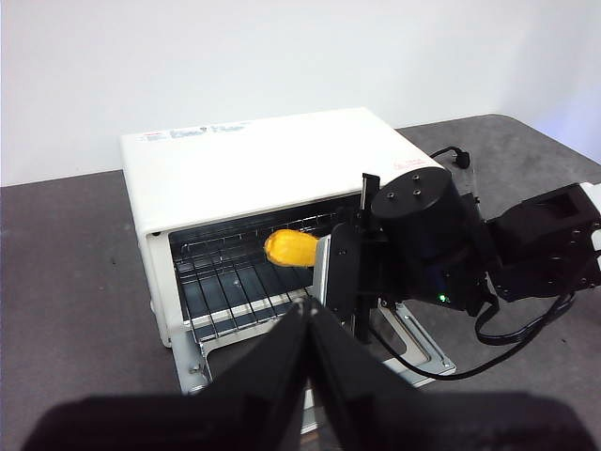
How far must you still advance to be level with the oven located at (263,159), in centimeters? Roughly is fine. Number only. 39
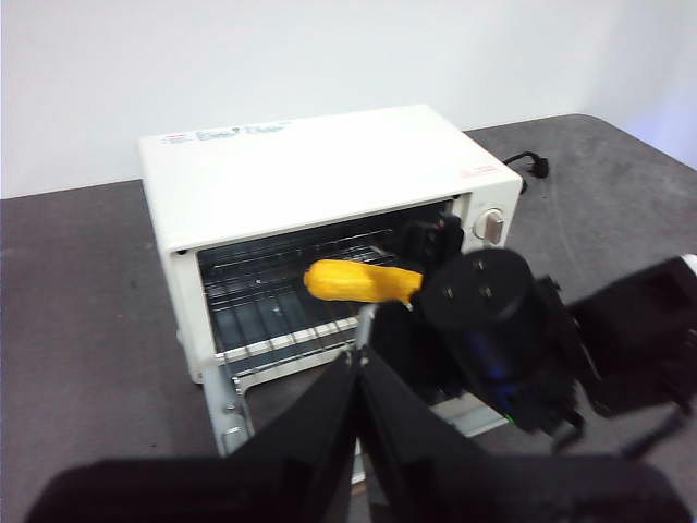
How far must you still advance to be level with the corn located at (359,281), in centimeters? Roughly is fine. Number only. 33
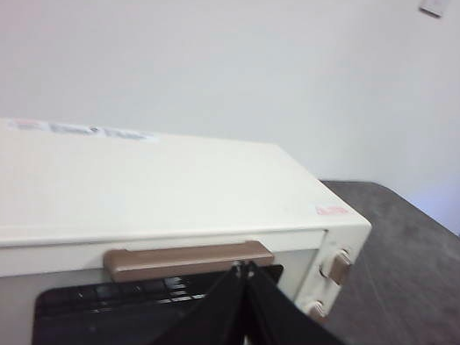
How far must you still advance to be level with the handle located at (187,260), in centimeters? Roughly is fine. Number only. 15
